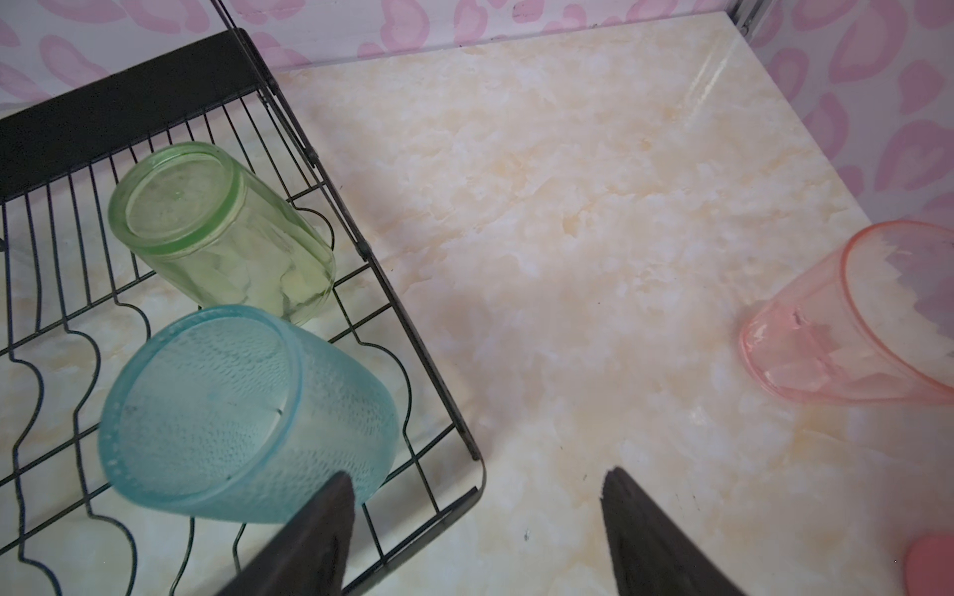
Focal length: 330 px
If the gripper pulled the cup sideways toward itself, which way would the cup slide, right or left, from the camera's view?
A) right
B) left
A)
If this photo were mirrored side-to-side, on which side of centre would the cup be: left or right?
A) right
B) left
A)
